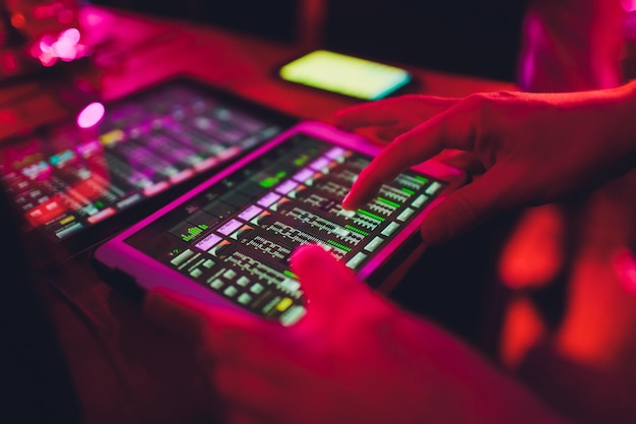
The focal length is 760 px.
Question: From the camera, how far is point (129,175)? Reply in plain English.
Answer: Relative to the camera, point (129,175) sits at a depth of 59.6cm.

Question: what is distance of point (525,142) to the camera
Reply in plain English.
Answer: The distance between the lens and point (525,142) is 53.0cm.

Question: Work out how far the tablet seen at (274,223) is from the camera's viewpoint. Reply in plain English.
Answer: The z-distance from the camera to the tablet seen at (274,223) is 52.7cm.

Question: Give me the depth of point (424,237). Reply in plain English.
Answer: Seen from the camera, point (424,237) lies at a depth of 50.9cm.

Question: Let me know the depth of point (59,214). Reply in plain English.
Answer: The camera sees point (59,214) at a depth of 55.5cm.

